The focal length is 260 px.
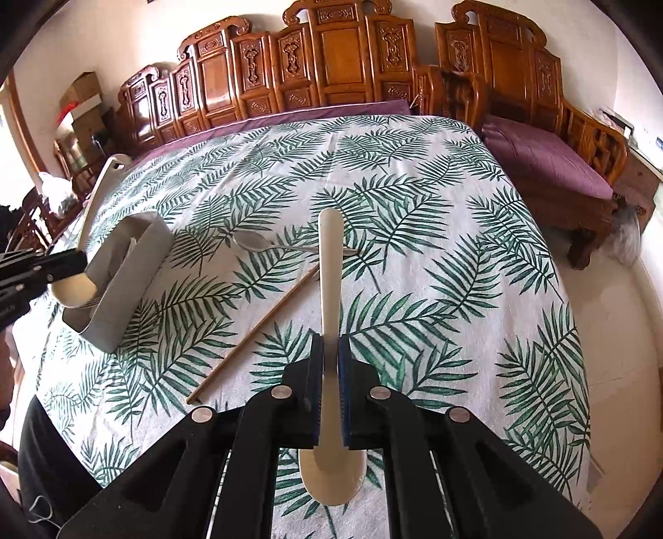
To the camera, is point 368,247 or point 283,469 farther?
point 368,247

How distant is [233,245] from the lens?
299 mm

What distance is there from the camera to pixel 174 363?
0.209 m

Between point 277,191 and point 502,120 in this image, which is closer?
point 277,191

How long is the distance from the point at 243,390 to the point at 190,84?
5.491ft

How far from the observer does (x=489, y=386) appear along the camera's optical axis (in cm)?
15.9

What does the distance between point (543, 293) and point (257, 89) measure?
1.422m

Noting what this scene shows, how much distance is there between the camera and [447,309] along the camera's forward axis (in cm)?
20.7

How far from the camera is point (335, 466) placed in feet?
0.307

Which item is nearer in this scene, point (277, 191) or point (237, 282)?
point (237, 282)

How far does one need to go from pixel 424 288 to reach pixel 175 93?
177.2 centimetres

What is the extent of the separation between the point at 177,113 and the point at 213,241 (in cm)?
151.4

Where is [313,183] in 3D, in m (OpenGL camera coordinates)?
(-0.024, 0.142, -0.358)

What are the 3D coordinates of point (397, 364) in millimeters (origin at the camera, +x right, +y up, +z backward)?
(52, -65, -186)

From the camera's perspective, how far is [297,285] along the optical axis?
0.799 feet

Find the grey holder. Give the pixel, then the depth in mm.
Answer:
(124,286), 239 mm

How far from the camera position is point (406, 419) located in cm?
6.6

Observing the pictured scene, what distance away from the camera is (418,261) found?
24.5 cm
